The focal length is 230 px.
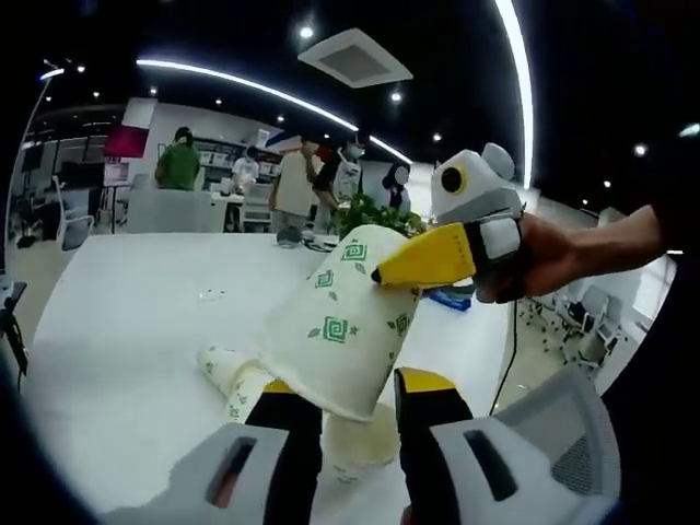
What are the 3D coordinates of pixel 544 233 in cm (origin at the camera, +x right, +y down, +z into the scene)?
(18.2, -2.8, 16.7)

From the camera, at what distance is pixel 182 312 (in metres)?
0.37

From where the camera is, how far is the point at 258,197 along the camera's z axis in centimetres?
278.3

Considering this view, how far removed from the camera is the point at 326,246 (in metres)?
1.20

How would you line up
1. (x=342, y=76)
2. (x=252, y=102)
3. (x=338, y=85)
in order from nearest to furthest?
(x=342, y=76)
(x=338, y=85)
(x=252, y=102)

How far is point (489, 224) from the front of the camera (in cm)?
11.6

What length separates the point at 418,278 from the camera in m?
0.10

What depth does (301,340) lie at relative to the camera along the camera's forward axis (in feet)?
0.27

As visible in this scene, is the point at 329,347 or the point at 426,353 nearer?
the point at 329,347

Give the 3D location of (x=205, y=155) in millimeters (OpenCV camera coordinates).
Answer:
(-2878, -2042, 3399)

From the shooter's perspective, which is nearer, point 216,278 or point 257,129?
point 216,278

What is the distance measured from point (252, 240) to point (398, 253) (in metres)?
1.05

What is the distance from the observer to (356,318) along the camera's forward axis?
0.297 feet

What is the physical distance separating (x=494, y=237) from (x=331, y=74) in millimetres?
3096

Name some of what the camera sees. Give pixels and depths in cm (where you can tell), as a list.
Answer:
- green plant (372,213): 85.1 cm
- white paper cup (334,328): 8.7 cm
- upright cup (356,443)
- white table (120,295)

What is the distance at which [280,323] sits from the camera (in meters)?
0.09

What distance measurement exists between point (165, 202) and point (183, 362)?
0.87 m

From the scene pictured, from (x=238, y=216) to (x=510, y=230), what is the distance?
301.2 centimetres
